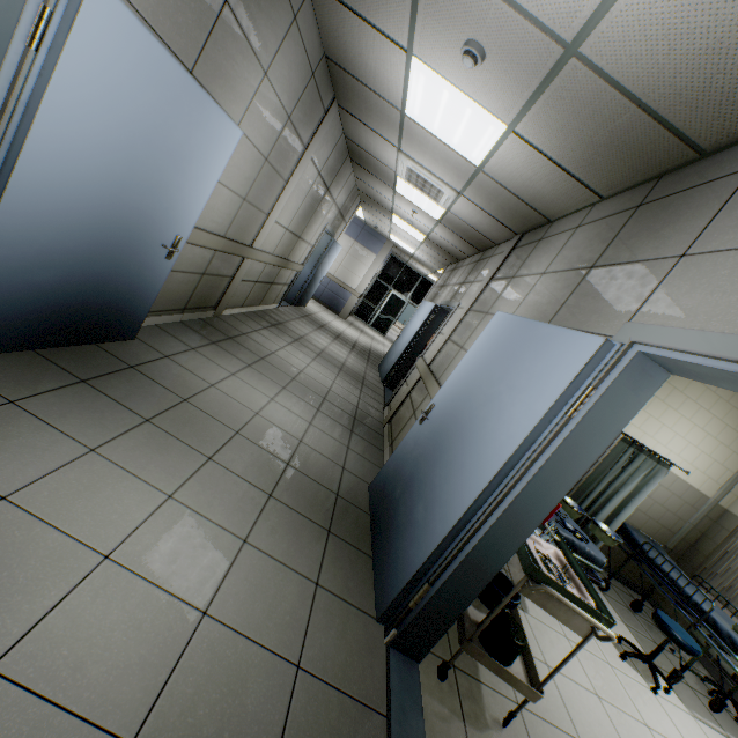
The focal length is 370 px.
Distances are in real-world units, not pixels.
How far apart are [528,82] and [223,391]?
11.3ft

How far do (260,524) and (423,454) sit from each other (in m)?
1.28

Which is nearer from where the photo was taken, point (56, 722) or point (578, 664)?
point (56, 722)

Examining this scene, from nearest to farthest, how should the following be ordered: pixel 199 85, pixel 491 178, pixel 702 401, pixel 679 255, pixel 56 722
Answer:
1. pixel 56 722
2. pixel 679 255
3. pixel 199 85
4. pixel 491 178
5. pixel 702 401

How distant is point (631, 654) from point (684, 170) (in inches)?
168

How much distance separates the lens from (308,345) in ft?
23.6

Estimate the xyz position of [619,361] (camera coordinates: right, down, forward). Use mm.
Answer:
(1204, -35, 1780)

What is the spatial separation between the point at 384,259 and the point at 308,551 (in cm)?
1323

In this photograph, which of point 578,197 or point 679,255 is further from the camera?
point 578,197

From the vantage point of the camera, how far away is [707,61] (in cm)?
168

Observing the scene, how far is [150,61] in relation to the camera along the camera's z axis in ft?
6.58

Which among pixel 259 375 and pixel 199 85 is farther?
pixel 259 375

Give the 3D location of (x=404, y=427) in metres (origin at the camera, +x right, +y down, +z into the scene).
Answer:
(0.44, 0.73, 4.59)

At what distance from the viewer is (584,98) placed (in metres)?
2.29

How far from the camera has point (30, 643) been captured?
1254mm

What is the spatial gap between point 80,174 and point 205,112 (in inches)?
37.8

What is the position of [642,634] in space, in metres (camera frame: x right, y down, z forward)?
(3.34, 3.25, 4.52)

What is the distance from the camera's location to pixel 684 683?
4.03 m

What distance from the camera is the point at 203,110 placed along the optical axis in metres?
2.50

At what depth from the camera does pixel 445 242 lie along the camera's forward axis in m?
8.10

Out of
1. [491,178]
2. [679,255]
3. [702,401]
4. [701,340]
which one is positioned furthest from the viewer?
[702,401]

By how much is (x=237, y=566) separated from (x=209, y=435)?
114cm

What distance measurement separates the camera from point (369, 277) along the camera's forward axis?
13579 millimetres
